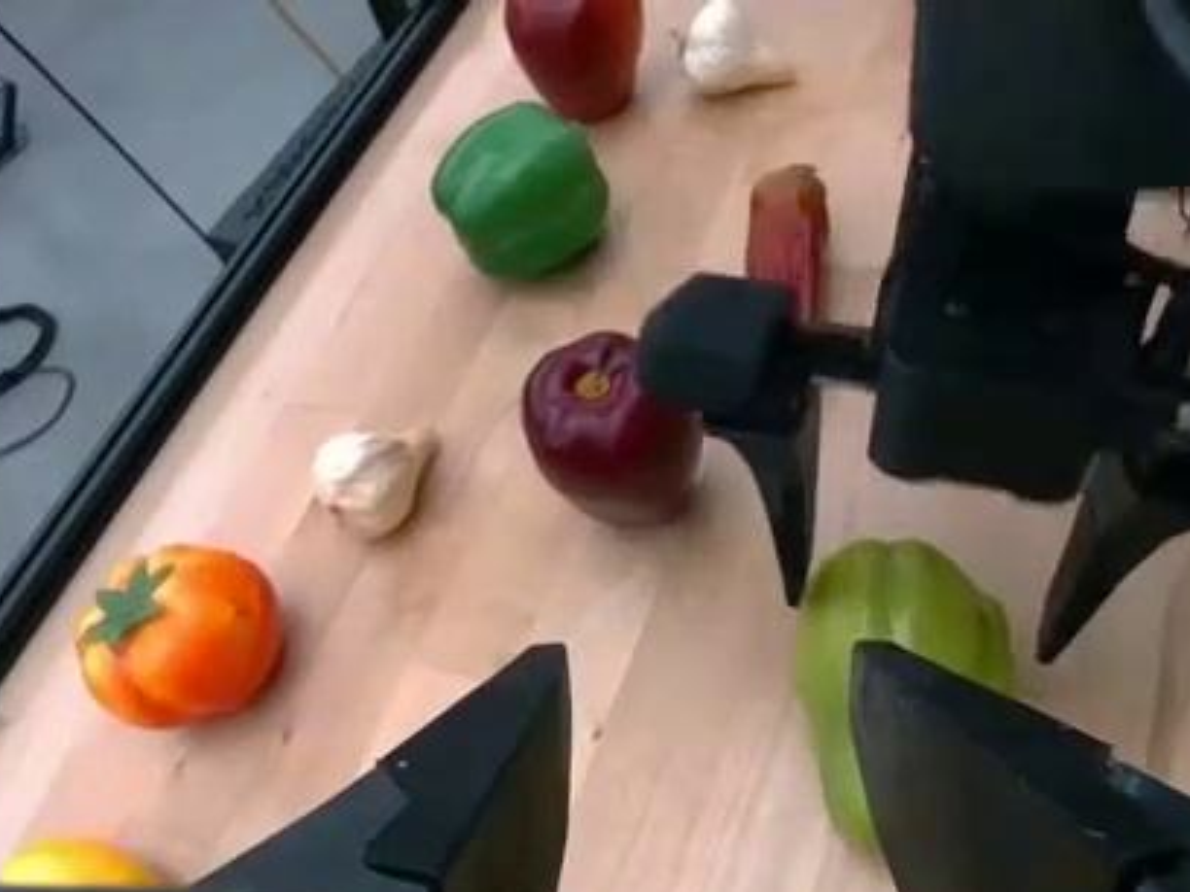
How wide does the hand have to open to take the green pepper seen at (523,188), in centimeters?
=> Around 7.7 centimeters
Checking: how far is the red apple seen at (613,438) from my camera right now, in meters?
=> Around 0.358 meters
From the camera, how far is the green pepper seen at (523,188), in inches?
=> Around 18.2 inches
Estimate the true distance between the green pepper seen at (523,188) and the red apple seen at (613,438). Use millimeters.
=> Around 176 millimeters
